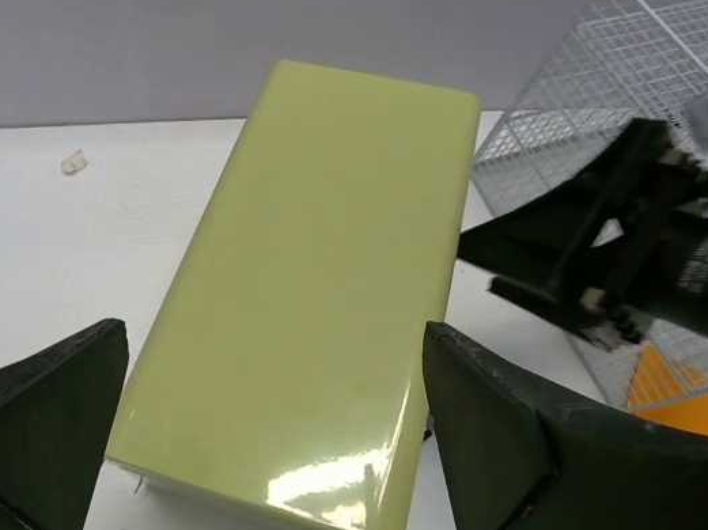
With respect to the fingers, the shut lid seen at (315,295) is located on the right.
Along where the gripper points, the separation between its tips and the shut lid seen at (315,295) is 0.10 meters.
